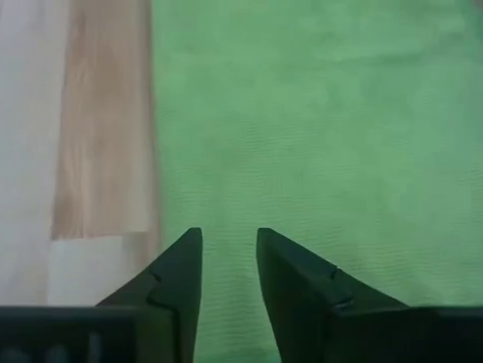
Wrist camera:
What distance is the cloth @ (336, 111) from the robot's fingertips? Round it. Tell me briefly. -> The cloth @ (336, 111) is located 11 centimetres from the end effector's fingertips.
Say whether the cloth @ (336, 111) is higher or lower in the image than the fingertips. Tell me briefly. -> The cloth @ (336, 111) is higher in the image.
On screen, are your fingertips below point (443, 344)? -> No.
